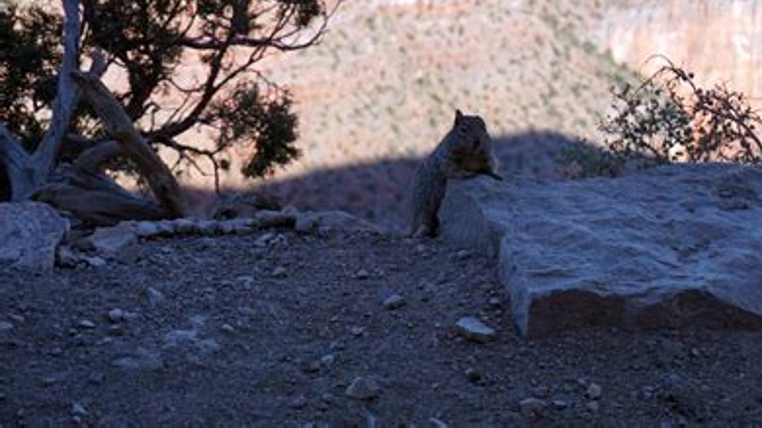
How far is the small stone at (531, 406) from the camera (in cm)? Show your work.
Opposite edges: (518, 406), (547, 408)
True size ≈ 10.8 cm
Size in the image = √((547 − 518)² + (408 − 406)²) = 29 px
Focal length ≈ 1200 px
Distance = focal length × true size / size in the image = 1200 × 10.8 / 29 = 446.9 cm
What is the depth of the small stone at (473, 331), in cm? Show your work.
Opposite edges: (458, 319), (492, 340)
True size ≈ 16.6 cm
Size in the image = √((492 − 458)² + (340 − 319)²) = 40 px
Distance = focal length × true size / size in the image = 1200 × 16.6 / 40 = 498.0 cm
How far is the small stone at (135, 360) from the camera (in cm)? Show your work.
Opposite edges: (113, 360), (163, 362)
True size ≈ 19.4 cm
Size in the image = √((163 − 113)² + (362 − 360)²) = 50 px
Distance = focal length × true size / size in the image = 1200 × 19.4 / 50 = 465.6 cm
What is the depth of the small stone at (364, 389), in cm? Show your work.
Opposite edges: (346, 389), (380, 389)
True size ≈ 12.8 cm
Size in the image = 380 − 346 = 34 px
Distance = focal length × true size / size in the image = 1200 × 12.8 / 34 = 451.8 cm
